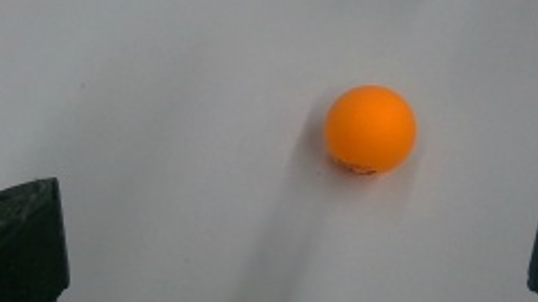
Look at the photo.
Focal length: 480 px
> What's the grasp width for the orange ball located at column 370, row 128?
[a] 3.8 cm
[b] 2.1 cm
[a] 3.8 cm
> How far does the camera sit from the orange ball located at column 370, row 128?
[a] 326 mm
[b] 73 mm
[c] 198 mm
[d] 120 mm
[c] 198 mm
